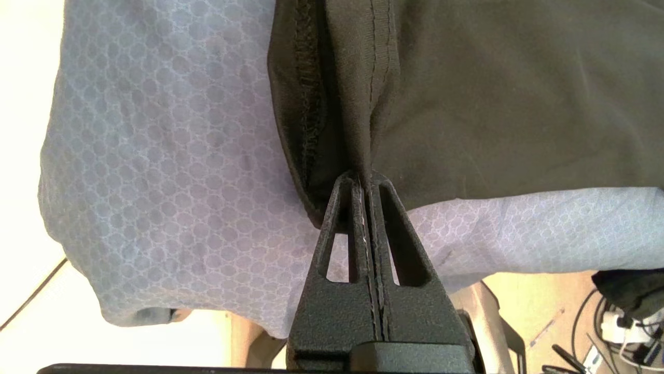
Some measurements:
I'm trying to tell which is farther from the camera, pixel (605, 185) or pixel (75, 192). pixel (605, 185)
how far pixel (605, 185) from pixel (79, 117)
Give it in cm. 27.8
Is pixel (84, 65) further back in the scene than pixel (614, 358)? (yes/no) No.
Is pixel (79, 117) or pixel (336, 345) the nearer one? pixel (336, 345)
